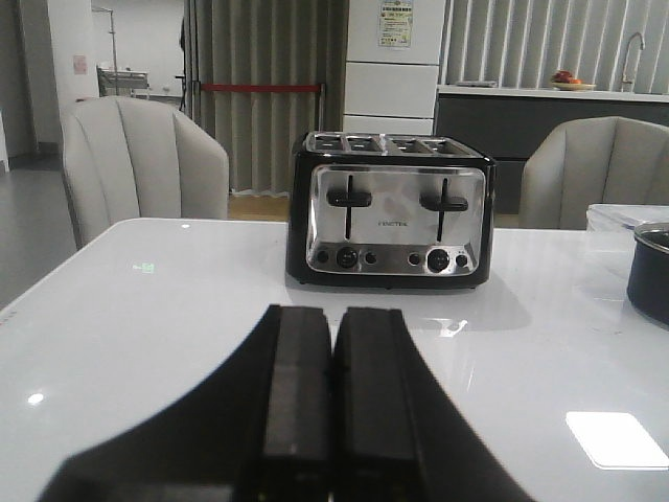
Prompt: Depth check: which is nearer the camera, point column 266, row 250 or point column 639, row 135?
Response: I'd say point column 266, row 250.

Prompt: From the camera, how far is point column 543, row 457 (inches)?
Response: Around 15.0 in.

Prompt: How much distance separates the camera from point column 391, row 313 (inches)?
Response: It's roughly 4.4 in from the lens.

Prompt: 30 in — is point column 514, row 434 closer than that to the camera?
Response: Yes

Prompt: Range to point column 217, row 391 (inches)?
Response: I'd say 3.2 in.

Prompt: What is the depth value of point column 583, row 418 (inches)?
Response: Point column 583, row 418 sits about 16.8 in away.

